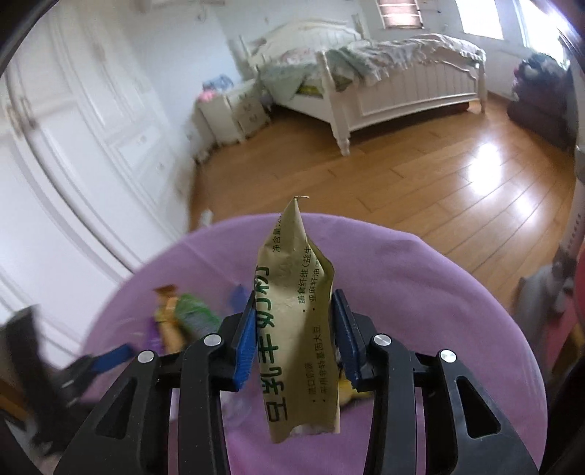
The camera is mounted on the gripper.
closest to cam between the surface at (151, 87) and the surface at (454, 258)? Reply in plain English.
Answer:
The surface at (454, 258) is in front.
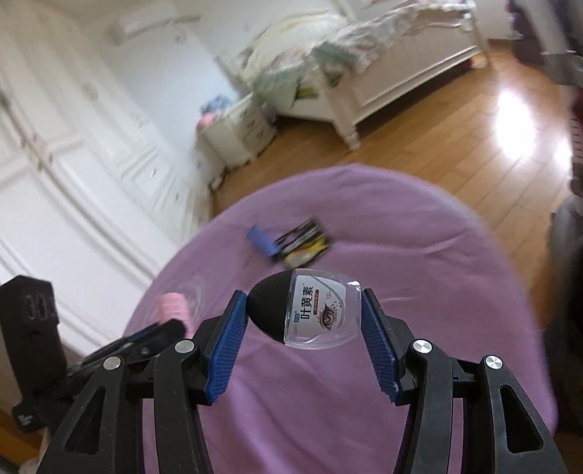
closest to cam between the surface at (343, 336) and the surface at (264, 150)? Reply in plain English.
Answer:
The surface at (343, 336) is in front.
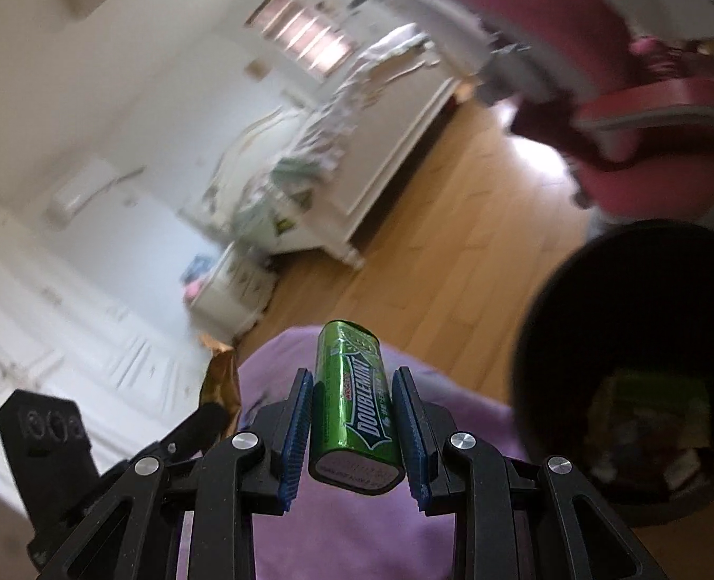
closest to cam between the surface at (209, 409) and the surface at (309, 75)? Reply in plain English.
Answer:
The surface at (209, 409) is in front.
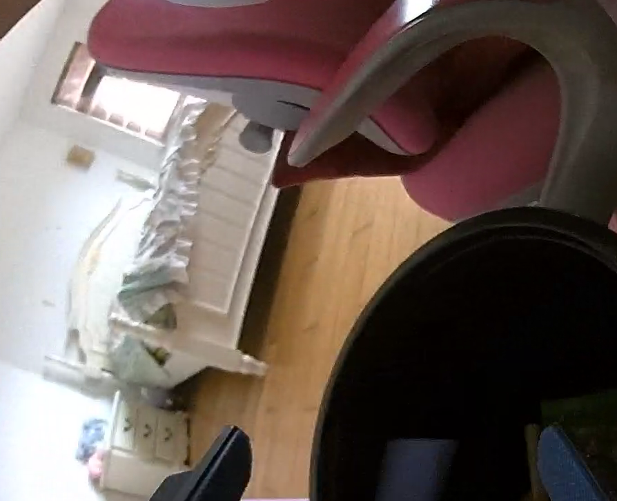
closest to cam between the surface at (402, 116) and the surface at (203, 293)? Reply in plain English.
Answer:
The surface at (402, 116) is in front.
